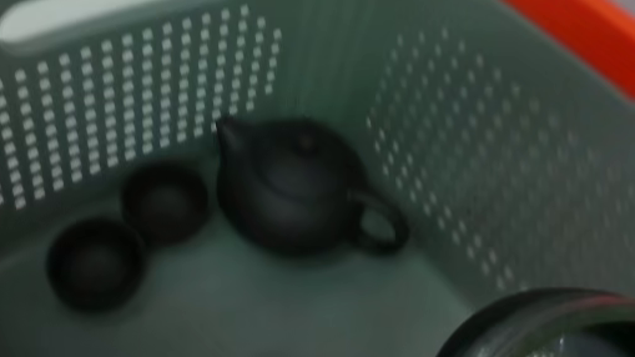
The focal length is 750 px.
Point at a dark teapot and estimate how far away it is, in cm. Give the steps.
Position in the image: (295, 192)
Opposite edges: (313, 121), (313, 252)
Size in the image = 252 - 121 = 131 px
Physical size ≈ 6.9 cm
Depth = focal length × physical size / size in the image = 750 × 6.9 / 131 = 39.5 cm
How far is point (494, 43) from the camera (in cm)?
31.9
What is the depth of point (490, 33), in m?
0.319
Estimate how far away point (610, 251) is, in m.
0.304
